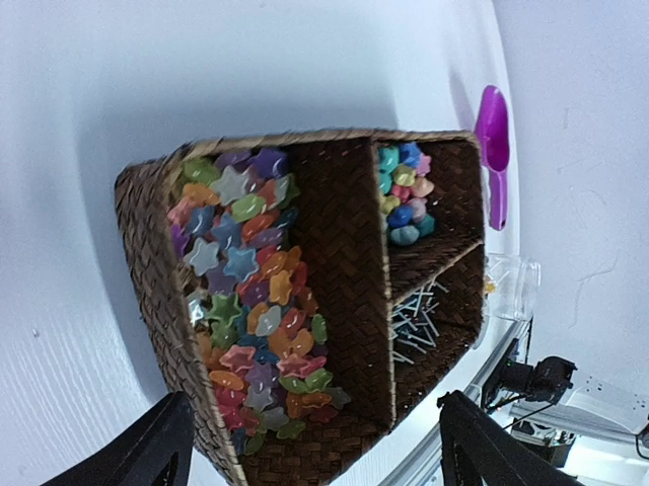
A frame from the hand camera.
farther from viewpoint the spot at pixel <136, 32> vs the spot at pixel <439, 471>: the spot at pixel <439, 471>
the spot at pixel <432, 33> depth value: 14.2 in
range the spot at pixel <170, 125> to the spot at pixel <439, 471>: 23.8 in
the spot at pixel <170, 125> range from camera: 6.8 in
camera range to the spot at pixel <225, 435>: 4.7 in
